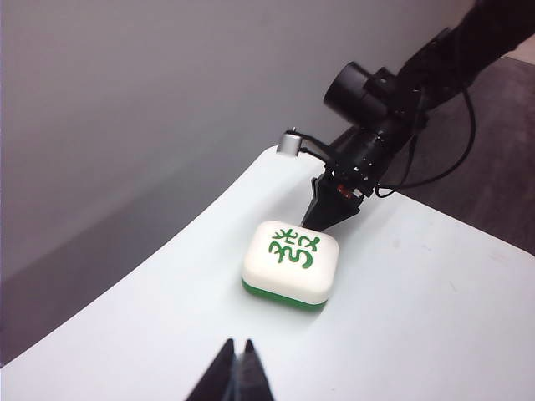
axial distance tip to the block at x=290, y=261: 11.0in
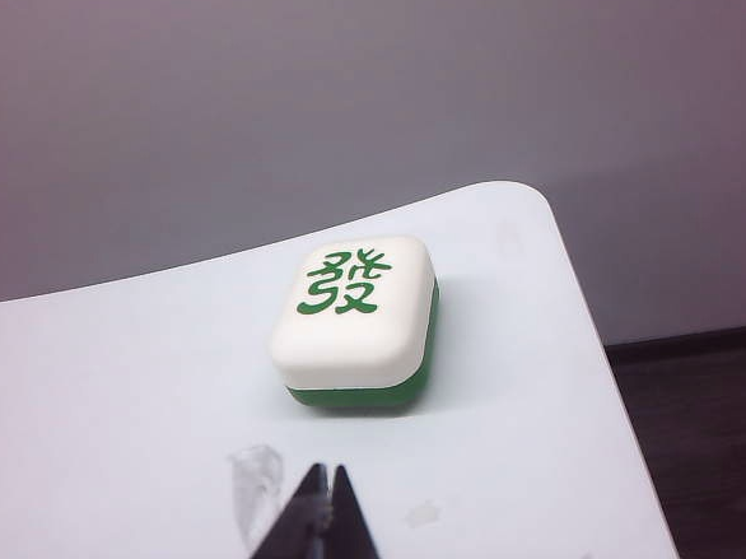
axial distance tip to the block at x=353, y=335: 6.9in
